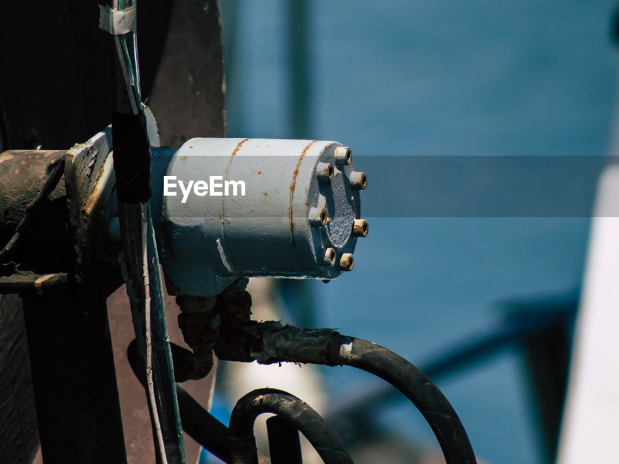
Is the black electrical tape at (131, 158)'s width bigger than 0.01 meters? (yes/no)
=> yes
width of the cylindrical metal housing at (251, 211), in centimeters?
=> 9.4 centimeters
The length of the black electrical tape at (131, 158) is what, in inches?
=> 2.3 inches
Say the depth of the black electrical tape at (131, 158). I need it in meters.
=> 0.843 meters
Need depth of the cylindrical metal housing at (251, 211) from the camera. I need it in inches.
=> 34.4 inches
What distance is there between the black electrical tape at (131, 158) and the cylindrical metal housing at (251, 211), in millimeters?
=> 91 millimeters
